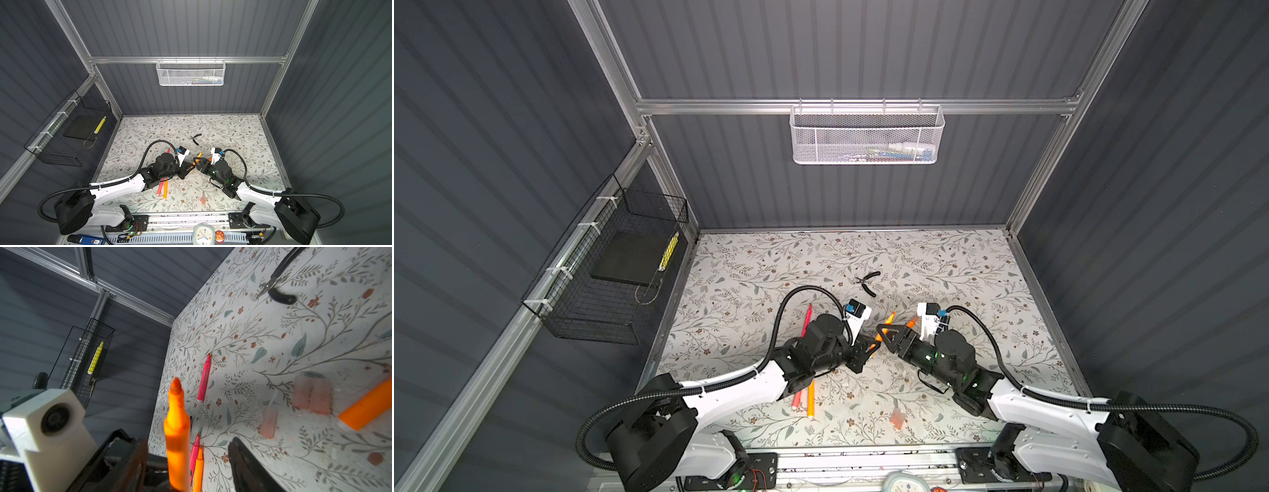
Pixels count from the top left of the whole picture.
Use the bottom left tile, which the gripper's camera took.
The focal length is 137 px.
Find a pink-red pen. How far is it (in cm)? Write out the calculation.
Pixel: (203, 378)
Edge pixels: (200, 400), (210, 353)
Size in pixels = √((210 − 200)² + (400 − 353)²) = 48 px
Actual size ≈ 11.8 cm
Distance = focal length × actual size / size in pixels = 137 × 11.8 / 48 = 33.7 cm
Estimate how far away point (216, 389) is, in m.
0.31
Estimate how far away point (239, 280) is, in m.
0.35
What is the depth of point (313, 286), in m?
0.19
